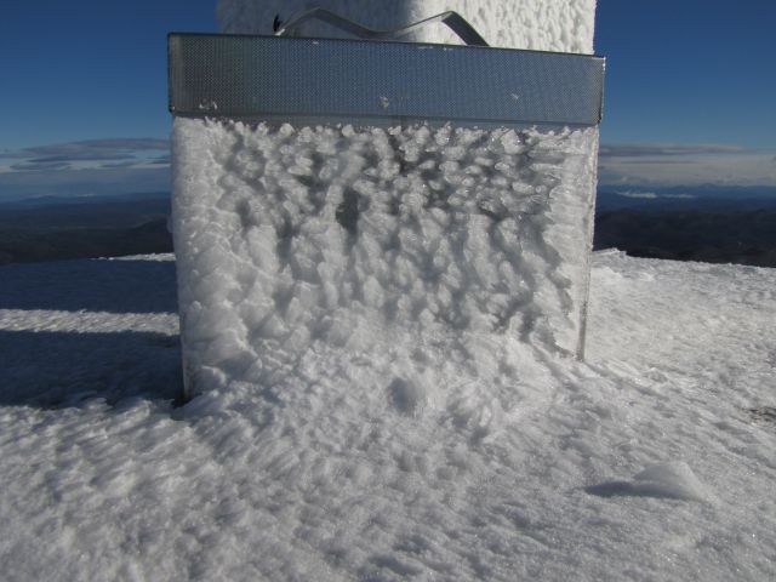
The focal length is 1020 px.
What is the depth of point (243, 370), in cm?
233.2
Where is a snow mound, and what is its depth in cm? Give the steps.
Position in the image: (657, 484)
Opposite edges: (586, 488), (700, 481)
Span in the image = sqrt((700 - 586)^2 + (488 - 481)^2) = 114 px
True span ≈ 21.9 cm
Distance = focal length * true span / span in the image = 1020 * 21.9 / 114 = 195.9 cm
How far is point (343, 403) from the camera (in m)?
2.230
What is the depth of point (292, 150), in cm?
245.6
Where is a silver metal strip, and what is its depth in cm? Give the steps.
Position in the image: (380, 80)
Opposite edges: (169, 73), (602, 91)
Span in the image = sqrt((602 - 169)^2 + (91 - 73)^2) = 433 px
True span ≈ 103.5 cm
Distance = focal length * true span / span in the image = 1020 * 103.5 / 433 = 243.8 cm
